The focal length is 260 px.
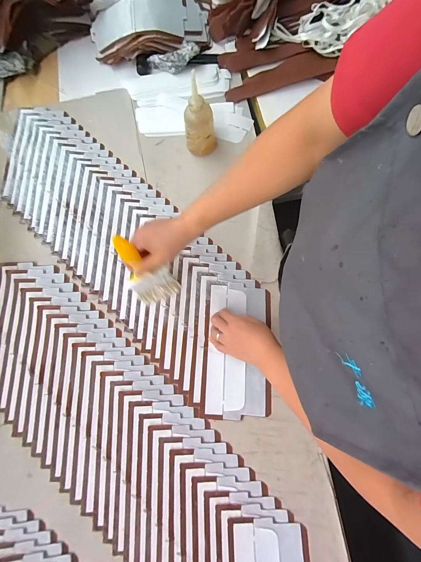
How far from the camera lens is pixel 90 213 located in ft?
1.810

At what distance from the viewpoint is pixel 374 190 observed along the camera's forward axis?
6.33 inches

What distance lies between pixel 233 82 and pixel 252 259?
18.28 inches

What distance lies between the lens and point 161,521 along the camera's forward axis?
41.1 cm

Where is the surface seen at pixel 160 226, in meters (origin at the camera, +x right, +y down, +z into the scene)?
(-0.070, -0.077, 0.360)

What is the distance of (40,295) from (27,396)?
18.6 centimetres

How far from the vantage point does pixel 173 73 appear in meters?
0.625

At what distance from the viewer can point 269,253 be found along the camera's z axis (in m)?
0.520

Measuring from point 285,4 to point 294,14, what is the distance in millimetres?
33

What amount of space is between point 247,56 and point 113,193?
0.480 m

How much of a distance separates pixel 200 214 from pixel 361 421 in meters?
0.283

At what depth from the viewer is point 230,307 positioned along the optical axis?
0.488 m

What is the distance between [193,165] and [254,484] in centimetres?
64.1

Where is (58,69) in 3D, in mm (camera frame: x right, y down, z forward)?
(-393, -547, 660)

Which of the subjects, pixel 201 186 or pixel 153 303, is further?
pixel 201 186

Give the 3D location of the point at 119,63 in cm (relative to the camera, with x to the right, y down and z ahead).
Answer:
(-22.9, -55.0, 64.7)

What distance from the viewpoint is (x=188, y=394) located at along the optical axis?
46.4 centimetres

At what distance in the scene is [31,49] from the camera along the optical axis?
64.7 cm

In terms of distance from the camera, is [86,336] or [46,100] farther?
[46,100]

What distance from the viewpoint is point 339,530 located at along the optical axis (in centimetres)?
40.7
